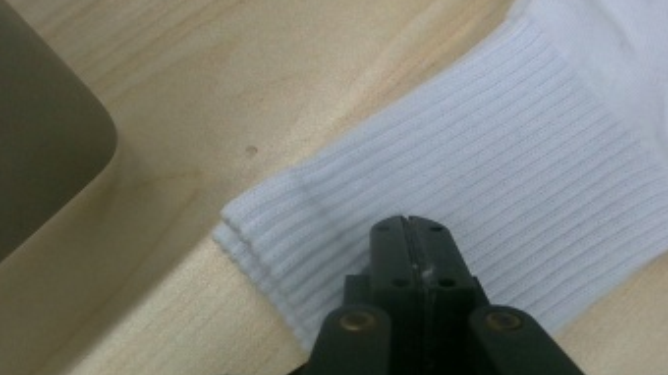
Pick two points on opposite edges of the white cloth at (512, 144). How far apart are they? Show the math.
True size: about 7.9 cm
Edges: (466, 56), (595, 299)
Apparent size = sqrt((595 - 466)^2 + (299 - 56)^2) = 275 px
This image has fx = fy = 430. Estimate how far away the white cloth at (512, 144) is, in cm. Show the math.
Depth = focal length * true size / apparent size = 430 * 7.9 / 275 = 12.4 cm
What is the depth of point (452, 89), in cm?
12.2
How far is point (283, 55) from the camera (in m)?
0.12
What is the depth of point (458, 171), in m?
0.12
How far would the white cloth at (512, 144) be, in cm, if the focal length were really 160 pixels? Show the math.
Depth = focal length * true size / apparent size = 160 * 7.9 / 275 = 4.6 cm
